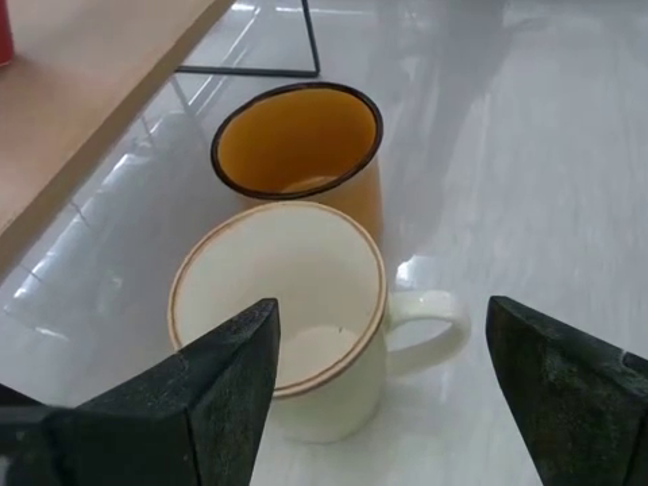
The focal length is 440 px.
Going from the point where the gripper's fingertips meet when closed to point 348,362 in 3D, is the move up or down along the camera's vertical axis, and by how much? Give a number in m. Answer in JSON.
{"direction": "down", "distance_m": 0.025}

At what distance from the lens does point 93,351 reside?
32.8 cm

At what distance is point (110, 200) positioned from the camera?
1.418 ft

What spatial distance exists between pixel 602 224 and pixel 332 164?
212mm

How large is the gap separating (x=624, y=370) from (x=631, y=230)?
0.308 metres

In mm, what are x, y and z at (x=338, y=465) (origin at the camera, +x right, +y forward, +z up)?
(8, 253, -130)

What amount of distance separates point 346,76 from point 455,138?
0.161 meters

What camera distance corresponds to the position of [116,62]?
27.2 centimetres

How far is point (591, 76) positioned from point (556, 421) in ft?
1.528

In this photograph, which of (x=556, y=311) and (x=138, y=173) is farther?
(x=138, y=173)

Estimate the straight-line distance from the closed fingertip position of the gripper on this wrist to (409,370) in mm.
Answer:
157

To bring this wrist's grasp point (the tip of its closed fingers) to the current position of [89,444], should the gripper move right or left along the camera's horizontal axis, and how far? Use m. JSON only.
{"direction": "left", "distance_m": 0.037}

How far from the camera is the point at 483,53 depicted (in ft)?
1.571

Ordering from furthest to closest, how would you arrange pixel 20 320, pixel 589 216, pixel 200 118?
pixel 200 118, pixel 20 320, pixel 589 216

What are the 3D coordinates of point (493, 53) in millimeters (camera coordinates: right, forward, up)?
(188, 476, 210)

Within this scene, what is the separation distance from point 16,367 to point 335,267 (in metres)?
0.284

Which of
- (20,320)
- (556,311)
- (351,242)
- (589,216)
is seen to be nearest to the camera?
(351,242)

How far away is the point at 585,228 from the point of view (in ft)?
1.051

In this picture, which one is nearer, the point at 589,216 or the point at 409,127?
the point at 589,216

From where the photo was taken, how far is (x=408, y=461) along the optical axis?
0.812 ft

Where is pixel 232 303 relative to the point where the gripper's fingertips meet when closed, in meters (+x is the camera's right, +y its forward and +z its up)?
(-0.054, 0.081, -0.006)

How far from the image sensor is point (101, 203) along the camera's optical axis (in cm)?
43.3

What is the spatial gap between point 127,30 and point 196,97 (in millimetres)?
224

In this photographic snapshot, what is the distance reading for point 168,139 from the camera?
0.478 meters

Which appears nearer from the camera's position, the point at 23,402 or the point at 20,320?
the point at 23,402

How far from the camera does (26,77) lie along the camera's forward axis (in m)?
0.278

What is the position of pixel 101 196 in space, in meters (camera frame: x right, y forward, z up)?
(-0.218, 0.439, 0.046)
